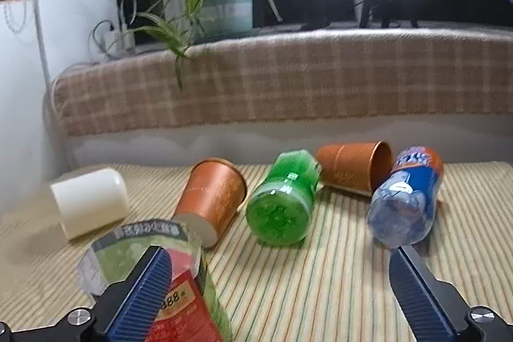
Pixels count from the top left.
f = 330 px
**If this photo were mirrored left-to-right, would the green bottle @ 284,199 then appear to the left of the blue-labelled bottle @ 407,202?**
No.

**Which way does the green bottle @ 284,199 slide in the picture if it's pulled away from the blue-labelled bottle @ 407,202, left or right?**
Left.

